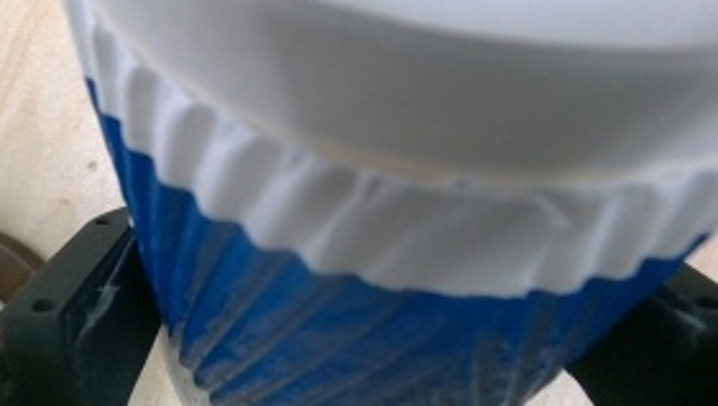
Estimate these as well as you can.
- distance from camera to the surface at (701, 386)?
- Looks like 6.6 cm.
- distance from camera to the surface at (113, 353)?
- Looks like 7.5 cm.
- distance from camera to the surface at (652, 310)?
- Looks like 7.3 cm.
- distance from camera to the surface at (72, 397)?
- Looks like 6.5 cm.
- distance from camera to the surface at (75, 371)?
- Looks like 6.4 cm.
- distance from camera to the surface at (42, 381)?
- Looks like 6.3 cm.
